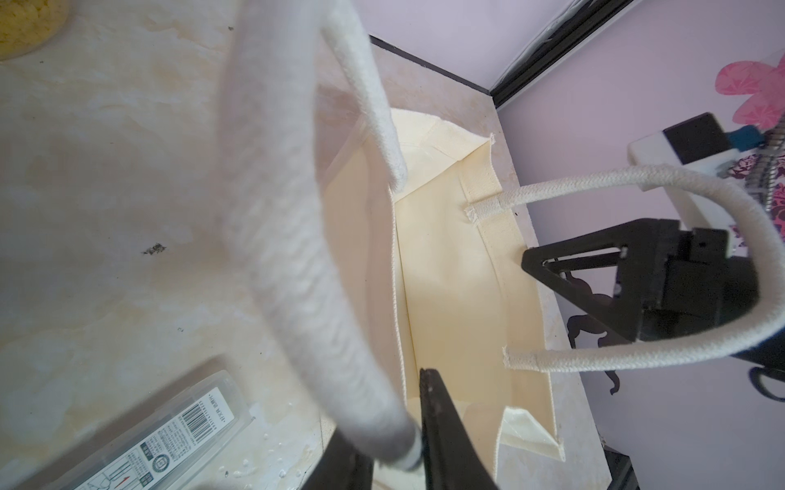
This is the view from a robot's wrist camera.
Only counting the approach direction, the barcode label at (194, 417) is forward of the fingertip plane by 5 centimetres.
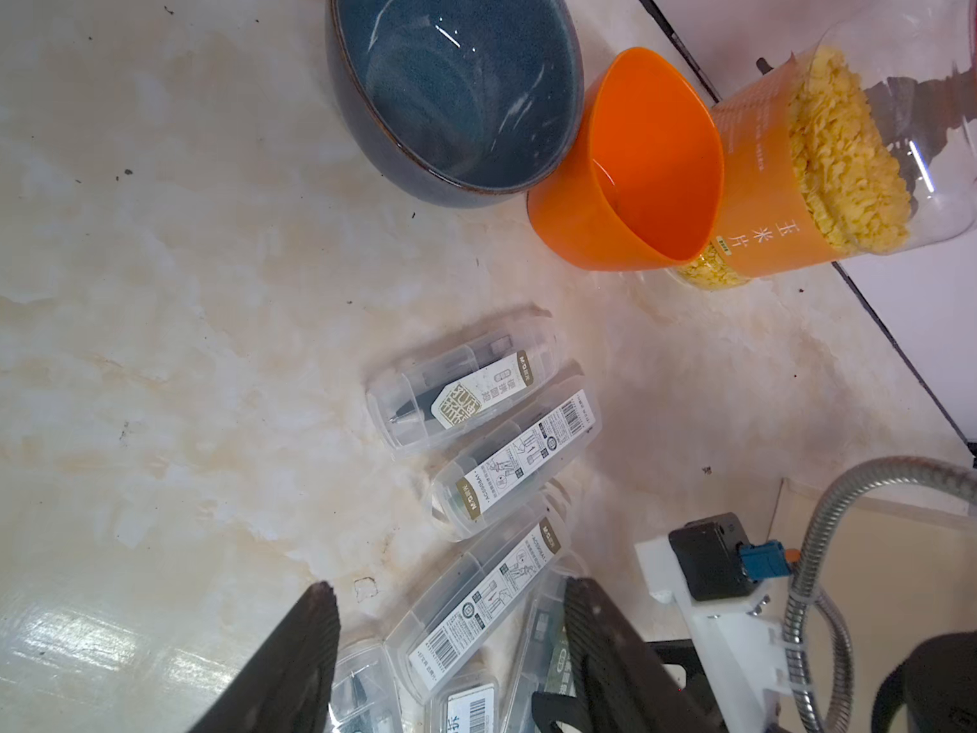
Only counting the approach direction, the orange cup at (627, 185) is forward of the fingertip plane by 29 centimetres.
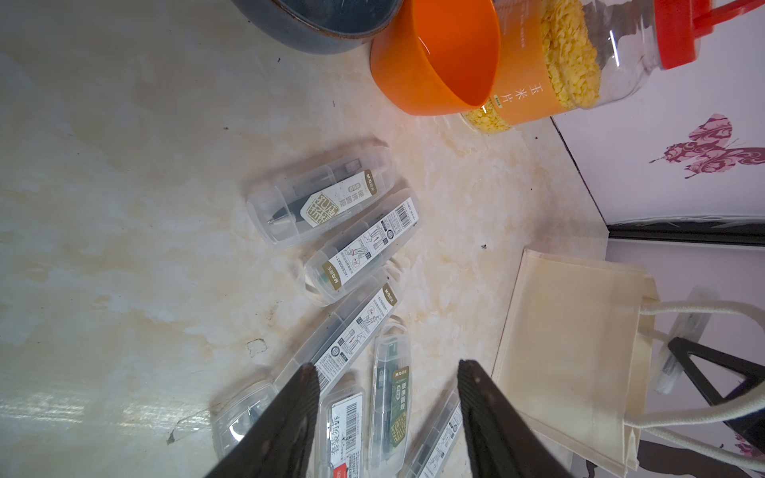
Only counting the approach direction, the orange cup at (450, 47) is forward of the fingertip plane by 27 centimetres.
